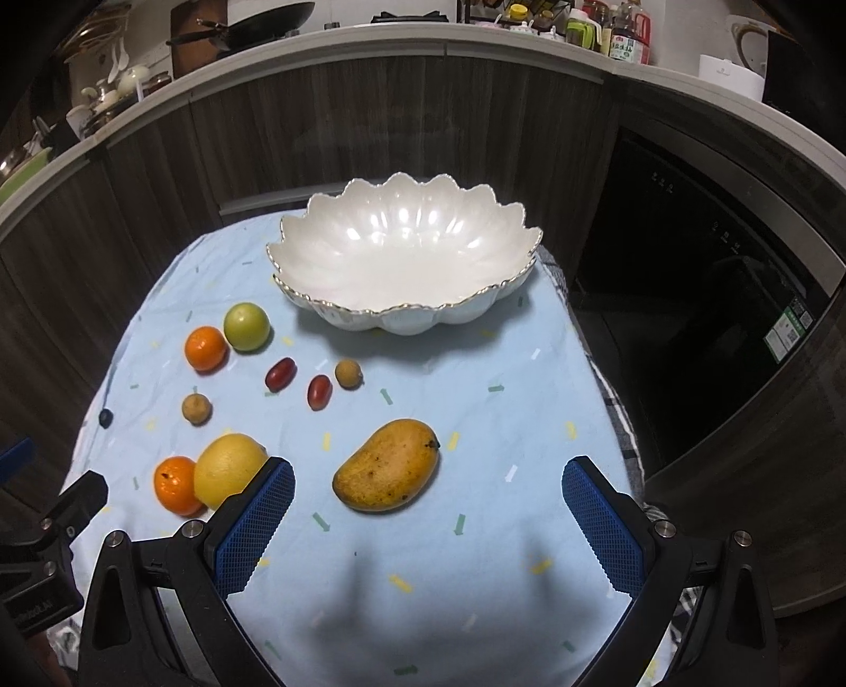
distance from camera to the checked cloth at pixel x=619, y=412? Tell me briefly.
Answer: It's about 254 mm away.
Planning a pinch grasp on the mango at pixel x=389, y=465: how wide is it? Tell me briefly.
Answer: About 48 mm, judging by the image.
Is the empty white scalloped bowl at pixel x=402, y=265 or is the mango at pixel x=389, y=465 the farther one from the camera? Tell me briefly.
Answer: Probably the empty white scalloped bowl.
